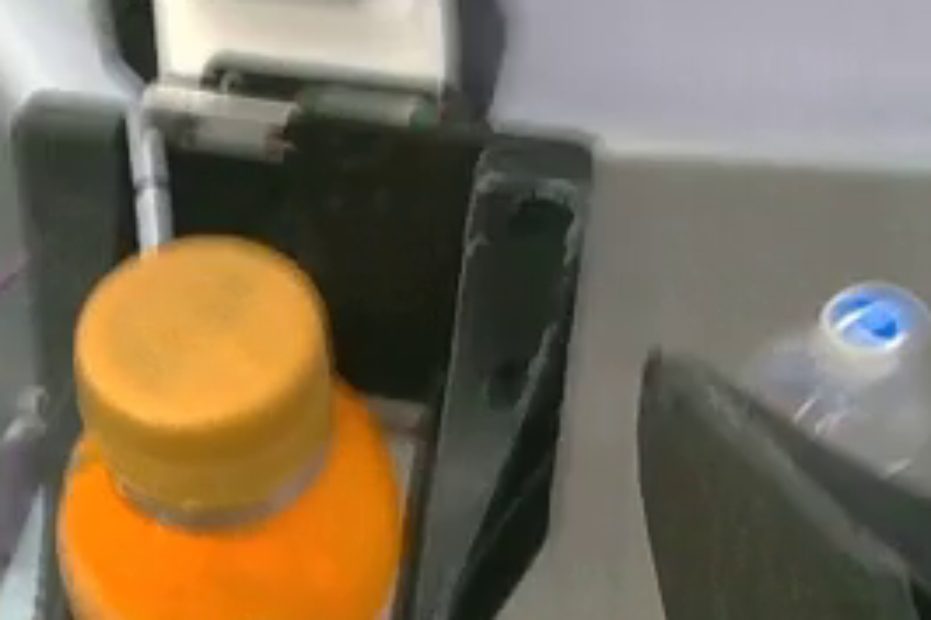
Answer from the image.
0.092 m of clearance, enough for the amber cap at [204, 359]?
Yes.
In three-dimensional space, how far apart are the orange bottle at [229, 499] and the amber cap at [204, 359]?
Roughly 0.023 m.
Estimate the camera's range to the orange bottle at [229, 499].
The depth is 0.216 m.
